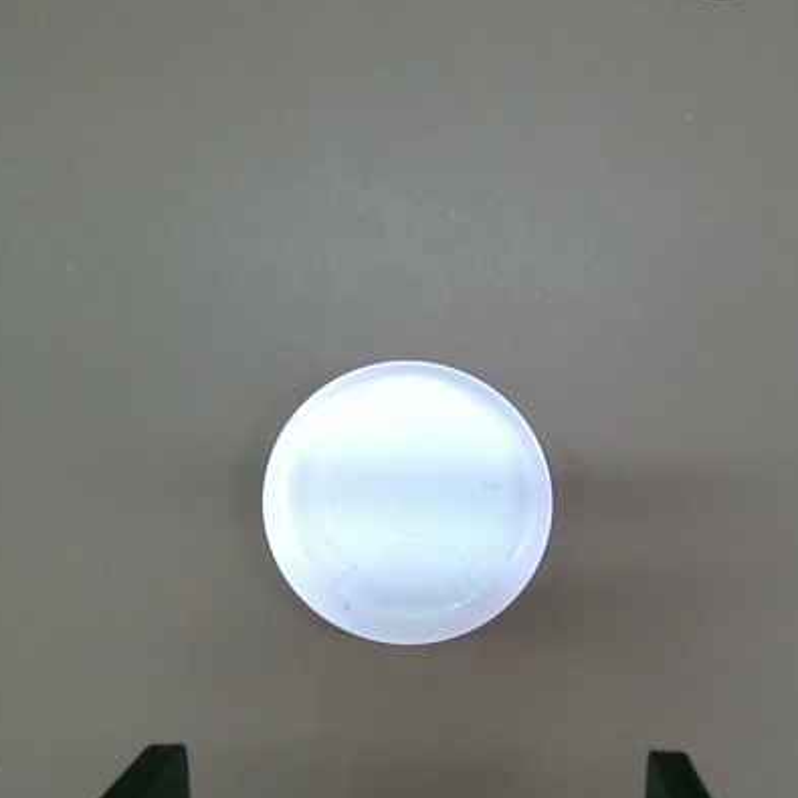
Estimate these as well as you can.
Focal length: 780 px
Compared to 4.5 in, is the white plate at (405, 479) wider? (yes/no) yes
